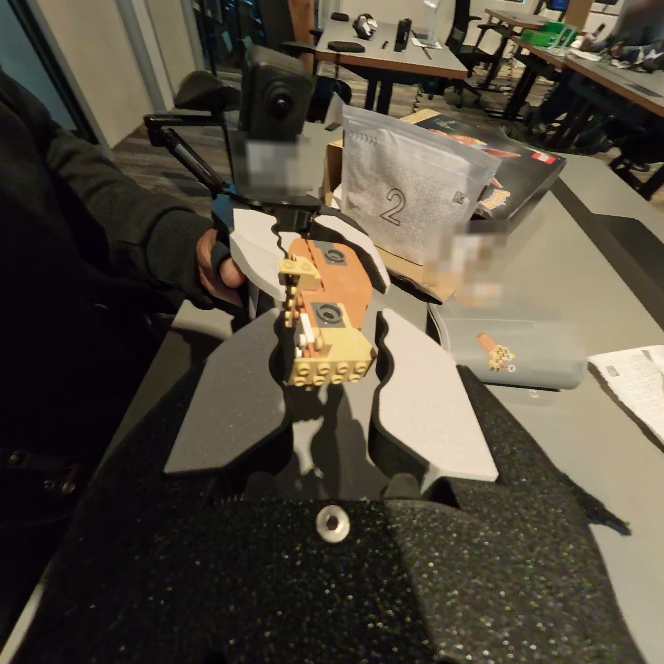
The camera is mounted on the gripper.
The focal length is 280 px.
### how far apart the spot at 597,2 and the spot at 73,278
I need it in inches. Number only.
279.7

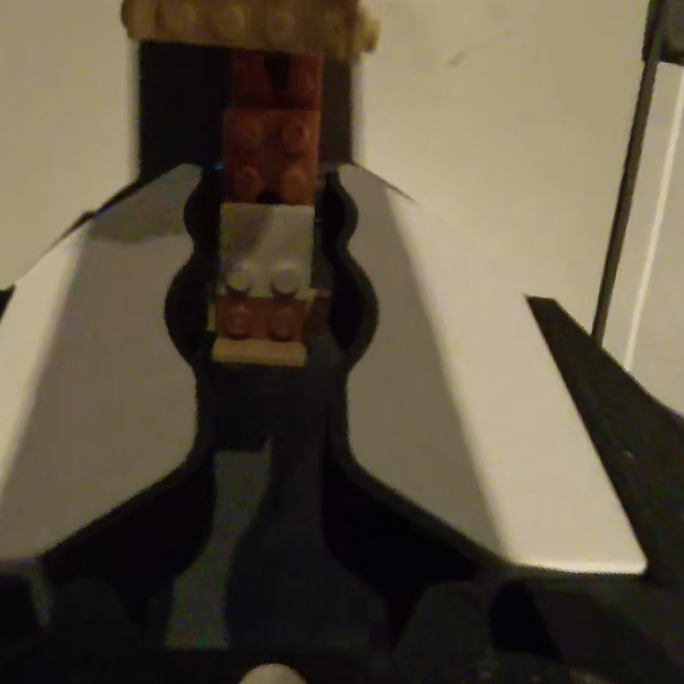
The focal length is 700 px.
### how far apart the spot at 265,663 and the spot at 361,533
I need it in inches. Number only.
0.9

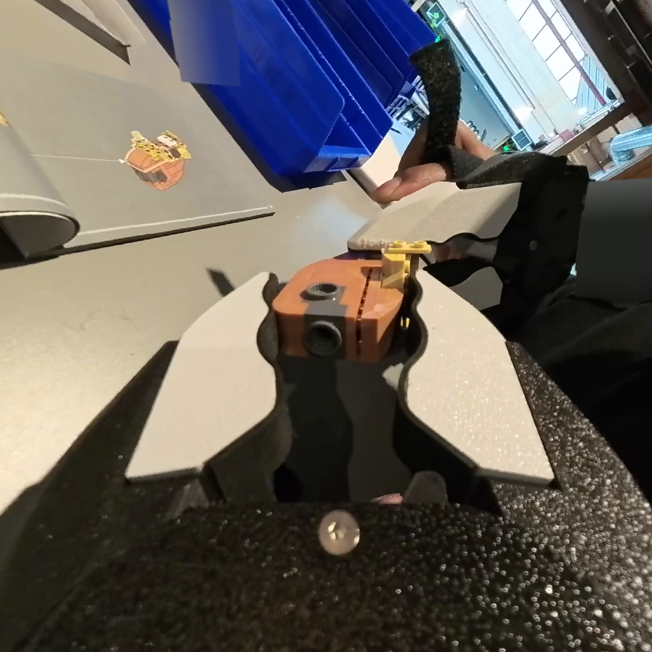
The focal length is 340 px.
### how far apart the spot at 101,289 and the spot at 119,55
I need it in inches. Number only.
8.8

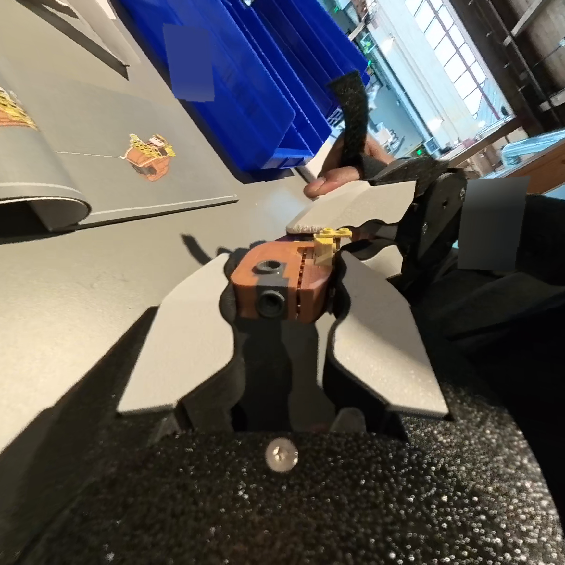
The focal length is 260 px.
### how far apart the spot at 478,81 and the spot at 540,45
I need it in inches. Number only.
41.0

